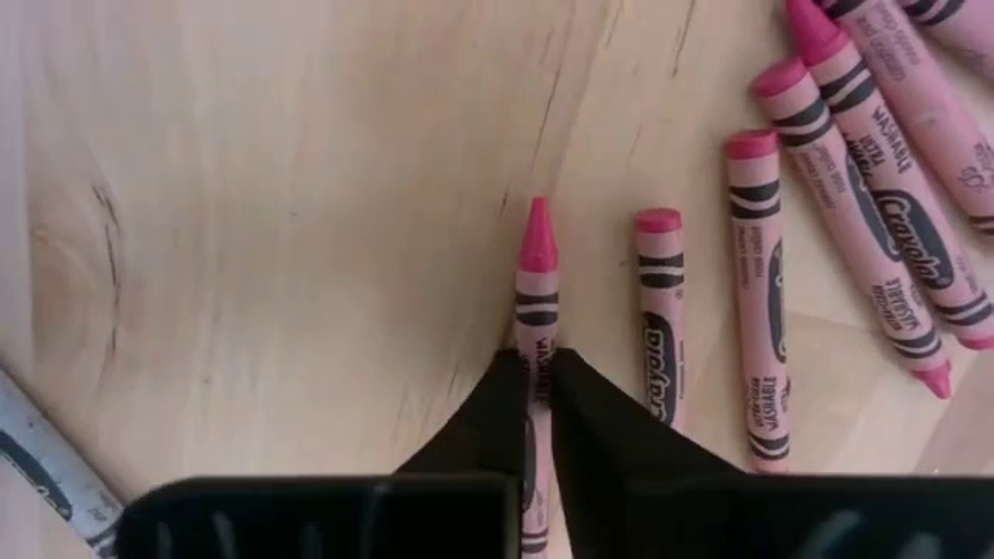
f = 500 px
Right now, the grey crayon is 4 inches from the gripper tips.
